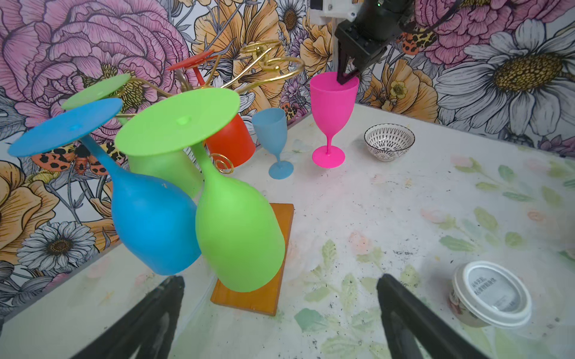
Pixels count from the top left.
L/R offset from the gripper to the white jar (m; count right as positive): +0.263
forward reach from the jaw tips to the white jar (m): 0.095
hand-cam up/down offset from the tool axis to the white jar (m; use signs: + is up): -0.156
